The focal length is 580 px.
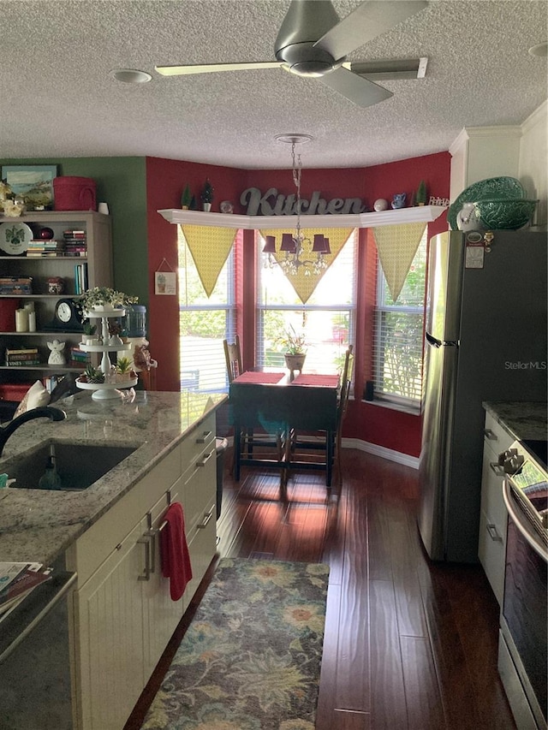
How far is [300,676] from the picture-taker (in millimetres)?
2303

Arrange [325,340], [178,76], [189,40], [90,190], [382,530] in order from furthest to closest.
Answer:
[325,340]
[90,190]
[382,530]
[178,76]
[189,40]

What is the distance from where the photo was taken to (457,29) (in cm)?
230

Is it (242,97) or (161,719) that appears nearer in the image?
(161,719)

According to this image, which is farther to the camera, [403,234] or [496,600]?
[403,234]

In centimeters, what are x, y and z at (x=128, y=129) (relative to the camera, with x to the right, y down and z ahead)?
(-97, -157, 388)

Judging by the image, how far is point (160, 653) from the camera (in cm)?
228

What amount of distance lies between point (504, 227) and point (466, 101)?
741mm

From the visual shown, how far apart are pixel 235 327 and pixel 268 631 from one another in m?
3.33

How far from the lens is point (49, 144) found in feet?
14.2

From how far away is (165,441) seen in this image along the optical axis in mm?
2287

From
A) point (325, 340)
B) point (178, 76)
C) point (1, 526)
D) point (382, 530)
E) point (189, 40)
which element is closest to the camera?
point (1, 526)

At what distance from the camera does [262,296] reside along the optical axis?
18.1 feet

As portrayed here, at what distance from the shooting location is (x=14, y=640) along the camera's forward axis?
1247 mm

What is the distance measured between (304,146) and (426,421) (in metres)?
2.30

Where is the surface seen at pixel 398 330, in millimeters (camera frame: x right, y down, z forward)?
(1093, -300, 5098)

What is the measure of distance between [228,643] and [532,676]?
1.23 meters

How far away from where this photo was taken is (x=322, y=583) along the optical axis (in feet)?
9.93

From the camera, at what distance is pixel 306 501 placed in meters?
4.14

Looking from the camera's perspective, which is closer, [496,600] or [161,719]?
[161,719]

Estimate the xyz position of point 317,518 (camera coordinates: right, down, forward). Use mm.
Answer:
(287, 1019, 3863)

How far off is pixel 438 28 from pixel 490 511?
2162 mm

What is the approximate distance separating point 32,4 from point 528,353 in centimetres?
265
